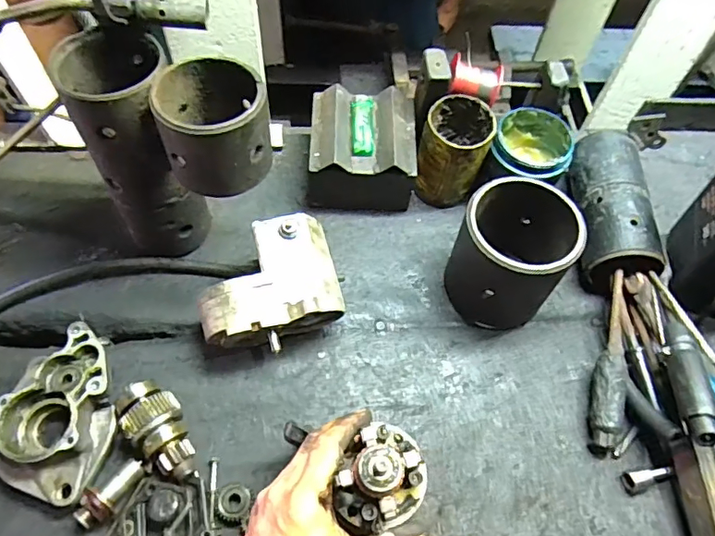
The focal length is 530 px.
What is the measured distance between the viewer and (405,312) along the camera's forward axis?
58.0 cm

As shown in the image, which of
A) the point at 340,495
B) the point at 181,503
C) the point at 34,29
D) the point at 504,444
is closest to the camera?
the point at 340,495

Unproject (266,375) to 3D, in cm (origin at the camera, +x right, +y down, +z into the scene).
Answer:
(-9.3, 11.0, 54.0)

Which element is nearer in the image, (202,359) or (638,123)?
(202,359)

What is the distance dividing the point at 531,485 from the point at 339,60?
954 mm

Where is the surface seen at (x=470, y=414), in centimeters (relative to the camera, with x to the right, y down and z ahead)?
(11.4, 14.8, 53.1)

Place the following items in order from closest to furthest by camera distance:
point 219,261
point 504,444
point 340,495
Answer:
1. point 340,495
2. point 504,444
3. point 219,261

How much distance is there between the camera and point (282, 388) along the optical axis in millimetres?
534

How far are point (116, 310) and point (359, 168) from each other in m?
0.305

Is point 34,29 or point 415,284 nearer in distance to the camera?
point 415,284

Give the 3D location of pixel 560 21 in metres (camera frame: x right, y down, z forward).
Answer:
(0.400, -0.485, 1.038)

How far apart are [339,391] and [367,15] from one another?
1.196 metres

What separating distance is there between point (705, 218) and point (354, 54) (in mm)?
825

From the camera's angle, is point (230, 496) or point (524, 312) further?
point (524, 312)

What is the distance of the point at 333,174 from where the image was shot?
1.924 feet

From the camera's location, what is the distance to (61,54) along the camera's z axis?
17.08 inches

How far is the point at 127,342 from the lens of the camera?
21.77 inches

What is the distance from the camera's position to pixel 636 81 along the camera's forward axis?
0.814 meters

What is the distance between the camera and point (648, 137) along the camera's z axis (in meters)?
0.621

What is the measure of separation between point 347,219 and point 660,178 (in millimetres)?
436

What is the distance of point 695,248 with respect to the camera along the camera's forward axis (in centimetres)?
56.9

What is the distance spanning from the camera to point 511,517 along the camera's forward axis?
48.6 centimetres

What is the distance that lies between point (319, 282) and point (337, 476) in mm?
193
